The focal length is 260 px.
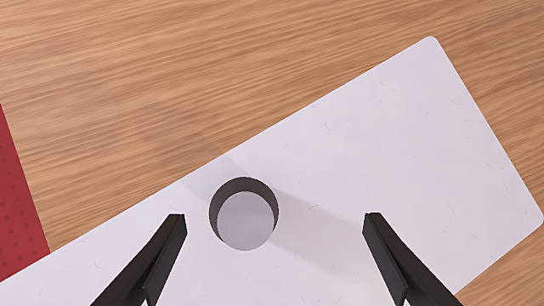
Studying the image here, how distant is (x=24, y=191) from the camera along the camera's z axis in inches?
31.64

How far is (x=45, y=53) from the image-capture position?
0.242 metres

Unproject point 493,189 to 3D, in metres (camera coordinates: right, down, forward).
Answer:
(0.249, 0.042, 0.289)

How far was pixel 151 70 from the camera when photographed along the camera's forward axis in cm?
25.3

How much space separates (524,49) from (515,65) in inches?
0.99

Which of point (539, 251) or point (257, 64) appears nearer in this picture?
point (257, 64)

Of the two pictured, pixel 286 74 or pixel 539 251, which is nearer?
pixel 286 74

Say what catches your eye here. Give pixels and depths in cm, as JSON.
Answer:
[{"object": "bottle", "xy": [244, 213], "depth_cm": 13.6}]

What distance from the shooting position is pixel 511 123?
30.1cm

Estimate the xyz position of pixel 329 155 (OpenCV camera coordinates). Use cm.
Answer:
(6.0, 0.3, 26.8)

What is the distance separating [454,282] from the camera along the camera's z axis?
0.896ft

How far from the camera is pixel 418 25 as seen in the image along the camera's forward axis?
11.66 inches

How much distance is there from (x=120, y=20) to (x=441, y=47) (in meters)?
0.348

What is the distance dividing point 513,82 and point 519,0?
0.106 meters

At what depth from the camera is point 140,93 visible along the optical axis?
24.9cm

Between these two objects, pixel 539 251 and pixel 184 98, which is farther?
pixel 539 251

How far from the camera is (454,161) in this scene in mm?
286

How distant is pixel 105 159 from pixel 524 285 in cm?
46.0
